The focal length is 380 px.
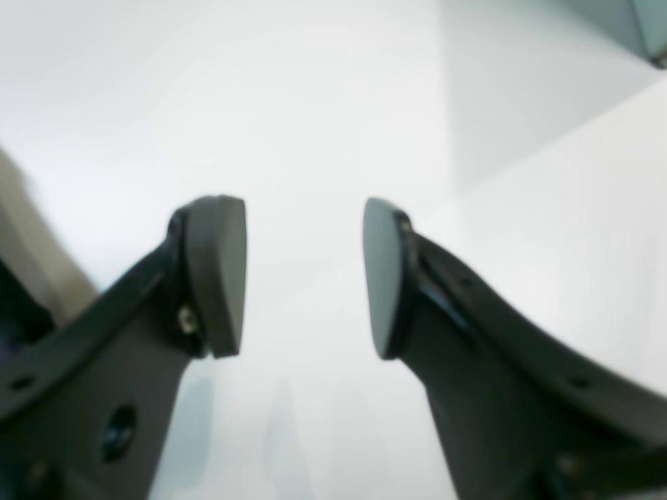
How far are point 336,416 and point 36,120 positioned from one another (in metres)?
0.258

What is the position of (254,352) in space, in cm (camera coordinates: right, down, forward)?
(-4.4, 5.7, 20.9)

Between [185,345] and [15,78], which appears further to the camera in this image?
[15,78]

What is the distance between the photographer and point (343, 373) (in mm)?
209

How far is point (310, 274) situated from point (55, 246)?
152 millimetres

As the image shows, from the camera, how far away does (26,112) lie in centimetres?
22.8

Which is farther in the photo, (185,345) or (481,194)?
(481,194)

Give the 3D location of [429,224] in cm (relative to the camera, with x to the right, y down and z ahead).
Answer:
(5.5, -1.5, 22.8)

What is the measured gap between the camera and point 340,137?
236 mm

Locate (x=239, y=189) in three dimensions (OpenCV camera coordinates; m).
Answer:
(-0.057, -0.037, 0.226)

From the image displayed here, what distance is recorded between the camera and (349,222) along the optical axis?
226mm

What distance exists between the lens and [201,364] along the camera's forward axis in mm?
206

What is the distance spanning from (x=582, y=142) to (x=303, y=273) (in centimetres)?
18.7

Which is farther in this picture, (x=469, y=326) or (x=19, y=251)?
(x=19, y=251)

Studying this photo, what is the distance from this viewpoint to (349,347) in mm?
212

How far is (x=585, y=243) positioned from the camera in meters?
0.230

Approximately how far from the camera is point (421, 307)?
3.35 inches

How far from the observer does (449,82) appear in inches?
9.71

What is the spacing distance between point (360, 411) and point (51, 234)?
0.207 metres

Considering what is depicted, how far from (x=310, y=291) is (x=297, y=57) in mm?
151

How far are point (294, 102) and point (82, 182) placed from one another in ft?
0.461
